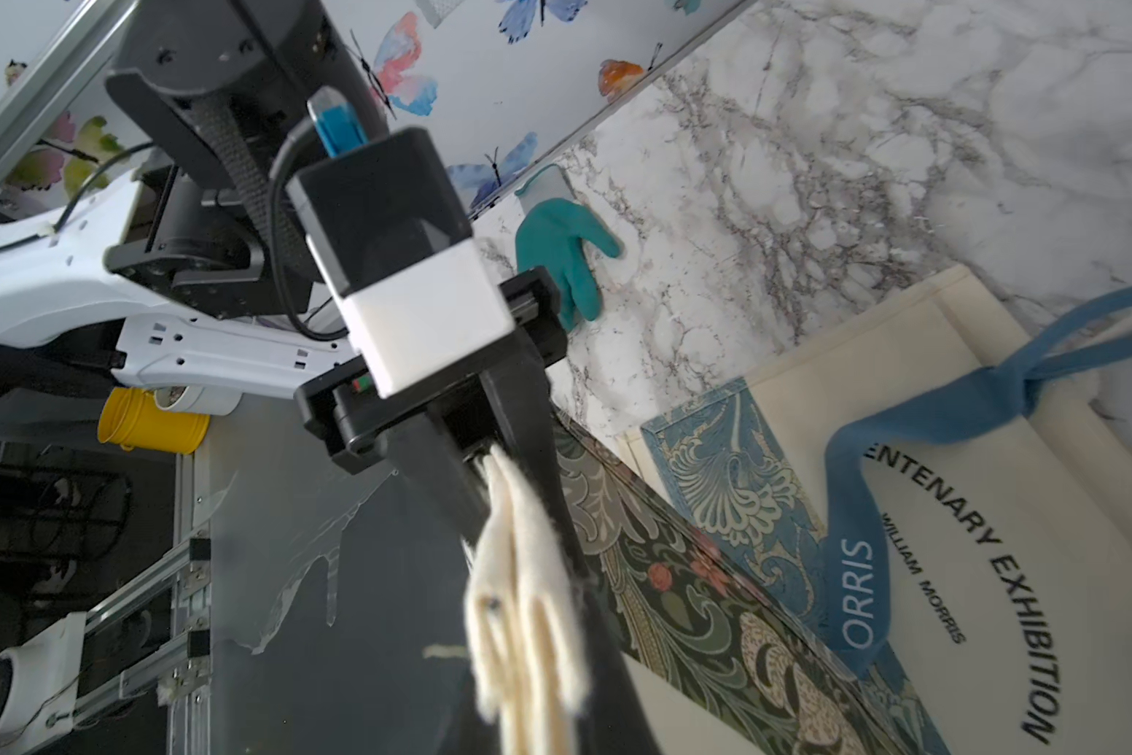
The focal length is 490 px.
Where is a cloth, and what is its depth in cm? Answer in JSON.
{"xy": [519, 600], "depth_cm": 8.0}
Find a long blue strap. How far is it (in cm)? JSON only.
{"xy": [975, 403], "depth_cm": 34.7}
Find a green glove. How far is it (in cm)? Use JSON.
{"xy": [557, 224], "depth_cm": 59.1}
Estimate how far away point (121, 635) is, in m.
0.754
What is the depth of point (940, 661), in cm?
32.5
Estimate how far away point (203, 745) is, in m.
0.612
